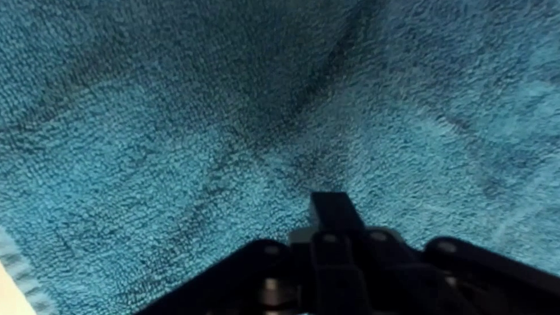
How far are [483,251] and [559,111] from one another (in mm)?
130

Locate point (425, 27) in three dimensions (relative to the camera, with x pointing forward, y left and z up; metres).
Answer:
(0.189, -0.063, 0.057)

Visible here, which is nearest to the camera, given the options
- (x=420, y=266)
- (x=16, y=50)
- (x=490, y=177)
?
(x=420, y=266)

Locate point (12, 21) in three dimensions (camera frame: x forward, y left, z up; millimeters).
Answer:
(145, 95, 48)

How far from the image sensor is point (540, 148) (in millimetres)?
216

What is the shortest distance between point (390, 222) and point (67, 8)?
0.16m

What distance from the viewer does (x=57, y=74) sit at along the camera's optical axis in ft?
0.50

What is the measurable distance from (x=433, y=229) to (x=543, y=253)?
69 mm

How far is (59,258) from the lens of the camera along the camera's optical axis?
16.4 cm

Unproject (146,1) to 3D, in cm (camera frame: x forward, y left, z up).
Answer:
(15.4, 5.0, 5.8)

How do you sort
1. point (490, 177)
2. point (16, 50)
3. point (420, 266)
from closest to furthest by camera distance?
point (420, 266) → point (16, 50) → point (490, 177)

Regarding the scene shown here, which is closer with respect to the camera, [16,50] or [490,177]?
[16,50]

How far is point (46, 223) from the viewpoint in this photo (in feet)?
0.53

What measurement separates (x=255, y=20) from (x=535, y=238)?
183mm

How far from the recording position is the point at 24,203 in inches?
6.14

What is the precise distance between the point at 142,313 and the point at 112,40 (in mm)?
106

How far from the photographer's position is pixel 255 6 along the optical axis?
0.17 metres

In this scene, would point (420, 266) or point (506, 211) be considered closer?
point (420, 266)

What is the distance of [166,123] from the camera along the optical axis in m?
0.17

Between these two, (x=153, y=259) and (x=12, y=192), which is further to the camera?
(x=153, y=259)

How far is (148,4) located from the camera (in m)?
0.15

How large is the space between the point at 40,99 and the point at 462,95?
7.07 inches

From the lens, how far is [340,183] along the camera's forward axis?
0.625ft
